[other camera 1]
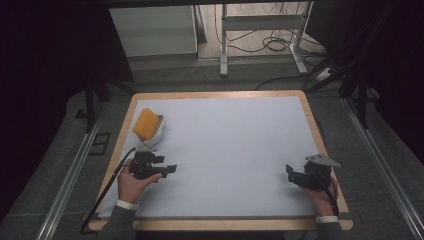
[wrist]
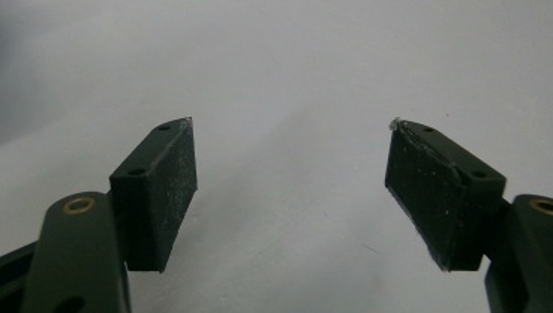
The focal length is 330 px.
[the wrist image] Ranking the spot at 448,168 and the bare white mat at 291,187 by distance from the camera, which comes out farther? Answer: The bare white mat at 291,187.
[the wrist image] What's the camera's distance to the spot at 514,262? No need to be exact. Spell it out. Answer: Seven centimetres.
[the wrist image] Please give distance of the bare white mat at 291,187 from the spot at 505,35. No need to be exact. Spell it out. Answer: Twenty-one centimetres.
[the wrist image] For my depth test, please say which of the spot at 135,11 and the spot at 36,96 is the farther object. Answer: The spot at 135,11.
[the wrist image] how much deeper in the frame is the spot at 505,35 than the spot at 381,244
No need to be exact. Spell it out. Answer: Nine centimetres.
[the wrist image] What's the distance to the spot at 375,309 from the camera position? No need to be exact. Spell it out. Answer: Thirteen centimetres.
